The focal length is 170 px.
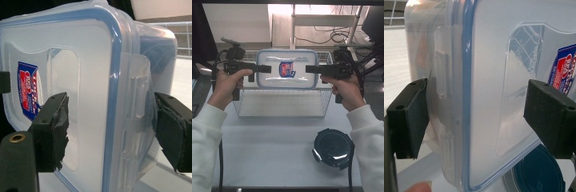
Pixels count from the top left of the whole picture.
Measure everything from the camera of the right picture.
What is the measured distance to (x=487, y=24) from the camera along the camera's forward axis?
0.277 feet

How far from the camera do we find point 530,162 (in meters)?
0.397

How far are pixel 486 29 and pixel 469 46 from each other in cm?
1.4

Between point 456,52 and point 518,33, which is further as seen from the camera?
point 518,33

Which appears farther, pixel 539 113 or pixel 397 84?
pixel 397 84

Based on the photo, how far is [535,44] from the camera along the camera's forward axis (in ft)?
0.400

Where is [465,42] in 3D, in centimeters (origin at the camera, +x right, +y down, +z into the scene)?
(-0.7, -2.4, 7.8)

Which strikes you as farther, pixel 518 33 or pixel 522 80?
pixel 522 80

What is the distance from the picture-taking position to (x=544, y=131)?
9.0cm

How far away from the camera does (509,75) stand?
108 millimetres

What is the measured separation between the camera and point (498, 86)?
0.103m

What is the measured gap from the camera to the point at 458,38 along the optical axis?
3.09 inches

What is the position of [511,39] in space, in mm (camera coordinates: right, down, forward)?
(18, -32, 100)

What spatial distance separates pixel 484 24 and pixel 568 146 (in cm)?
6.9

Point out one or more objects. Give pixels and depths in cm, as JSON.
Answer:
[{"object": "container", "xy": [504, 80], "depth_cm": 10.6}]

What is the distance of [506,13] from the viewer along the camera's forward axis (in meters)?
0.092

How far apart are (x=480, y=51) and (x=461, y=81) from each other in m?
0.018

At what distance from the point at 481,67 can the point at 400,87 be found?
1.132 feet
